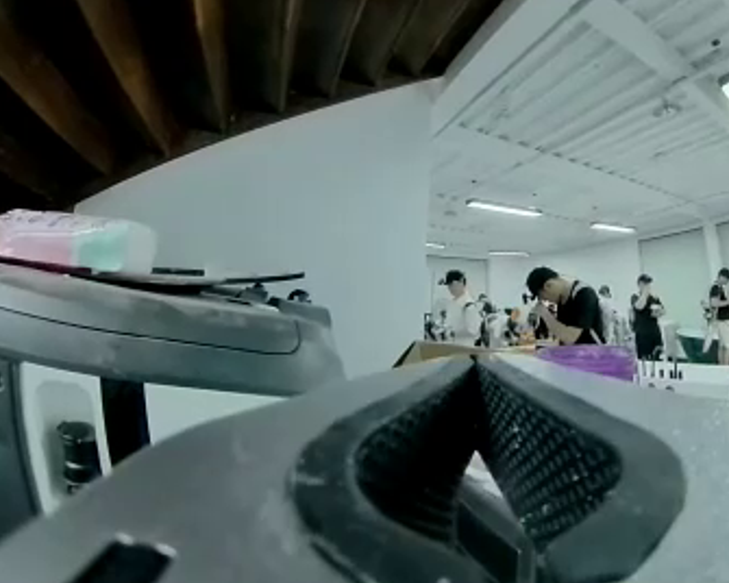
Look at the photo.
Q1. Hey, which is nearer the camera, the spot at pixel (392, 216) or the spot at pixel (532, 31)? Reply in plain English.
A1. Comparing the spot at pixel (392, 216) with the spot at pixel (532, 31), the nearer to the camera is the spot at pixel (532, 31).

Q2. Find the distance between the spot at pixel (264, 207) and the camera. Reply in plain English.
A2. The distance between the camera and the spot at pixel (264, 207) comes out to 5.3 ft.

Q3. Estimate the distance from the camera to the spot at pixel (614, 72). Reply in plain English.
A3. The camera sees the spot at pixel (614, 72) at a depth of 4.7 ft.

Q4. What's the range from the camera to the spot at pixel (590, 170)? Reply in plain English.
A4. The camera is separated from the spot at pixel (590, 170) by 9.4 ft.

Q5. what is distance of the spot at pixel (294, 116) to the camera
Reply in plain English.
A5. The depth of the spot at pixel (294, 116) is 5.2 ft.

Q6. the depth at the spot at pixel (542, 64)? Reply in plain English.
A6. The range from the camera to the spot at pixel (542, 64) is 5.2 ft.

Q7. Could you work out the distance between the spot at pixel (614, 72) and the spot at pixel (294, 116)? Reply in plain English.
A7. As the crow flies, the spot at pixel (614, 72) to the spot at pixel (294, 116) is 7.0 ft.

